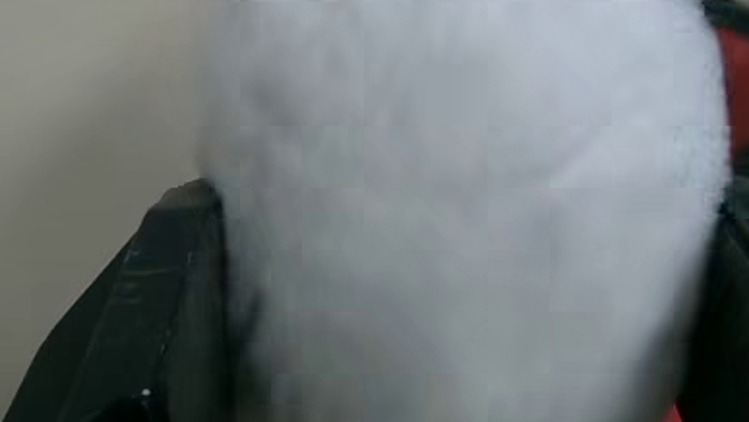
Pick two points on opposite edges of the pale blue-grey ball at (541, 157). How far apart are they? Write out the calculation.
Physical size: about 5.5 cm
Edge pixels: (200, 157), (728, 157)
Size in pixels = 728 - 200 = 528 px
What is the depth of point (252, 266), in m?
0.076
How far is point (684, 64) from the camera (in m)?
0.075
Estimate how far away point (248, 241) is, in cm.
7.6
